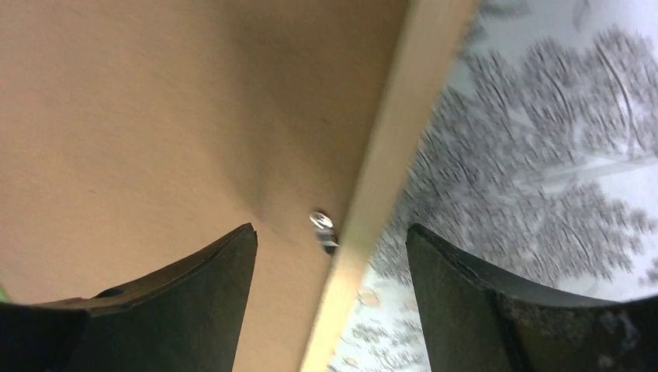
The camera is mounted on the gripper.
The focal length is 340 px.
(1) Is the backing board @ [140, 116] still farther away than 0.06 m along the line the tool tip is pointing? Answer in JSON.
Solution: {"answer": false}
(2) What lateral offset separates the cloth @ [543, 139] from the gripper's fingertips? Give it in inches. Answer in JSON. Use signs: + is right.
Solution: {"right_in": 2.9}
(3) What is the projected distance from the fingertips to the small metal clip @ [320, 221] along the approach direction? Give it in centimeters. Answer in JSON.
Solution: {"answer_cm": 0.7}
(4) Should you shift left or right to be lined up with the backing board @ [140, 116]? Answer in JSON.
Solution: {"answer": "left"}
